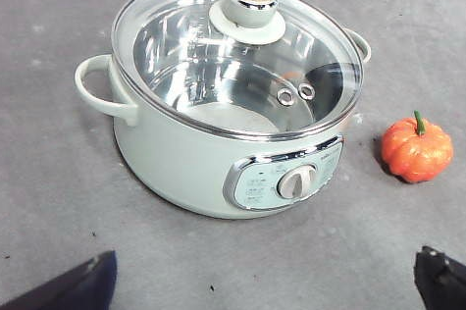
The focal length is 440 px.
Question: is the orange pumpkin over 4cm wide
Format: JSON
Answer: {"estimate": true}

